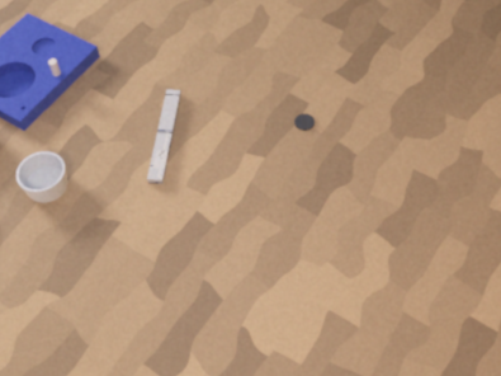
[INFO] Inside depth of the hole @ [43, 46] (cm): 0.4 centimeters
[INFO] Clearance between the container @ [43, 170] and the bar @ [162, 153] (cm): 7.5 centimeters
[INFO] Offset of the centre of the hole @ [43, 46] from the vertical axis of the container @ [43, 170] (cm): 16.9 centimeters
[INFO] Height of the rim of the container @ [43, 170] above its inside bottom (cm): 1.8 centimeters
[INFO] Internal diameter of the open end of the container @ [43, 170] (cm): 4.0 centimeters
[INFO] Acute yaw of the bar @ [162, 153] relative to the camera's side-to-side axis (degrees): 84°
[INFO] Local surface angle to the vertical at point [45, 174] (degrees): 89°
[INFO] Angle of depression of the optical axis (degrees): 57°
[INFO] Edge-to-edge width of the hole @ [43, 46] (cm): 2.5 centimeters
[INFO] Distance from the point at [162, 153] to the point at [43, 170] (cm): 11.4 centimeters
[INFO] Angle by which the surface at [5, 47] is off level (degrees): 0°
